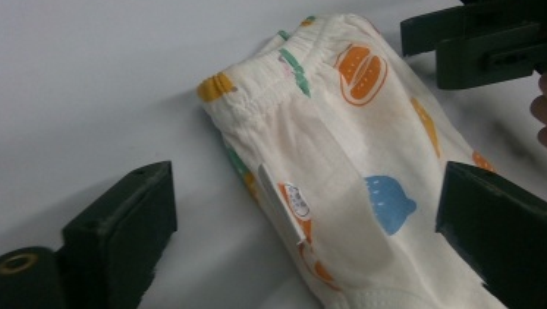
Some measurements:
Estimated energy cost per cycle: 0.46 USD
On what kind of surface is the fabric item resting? A plain, pale grey or white surface.
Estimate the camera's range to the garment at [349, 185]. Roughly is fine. 0.11 m.
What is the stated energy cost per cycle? The stated energy cost per cycle is 0.46 USD.
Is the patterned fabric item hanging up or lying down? The patterned fabric item is lying down.
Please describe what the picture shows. The picture shows a cream-coloured fabric item with an elasticated edge and a colourful fruit-like print, lying on a pale surface with dark gripper parts visible around the edges.
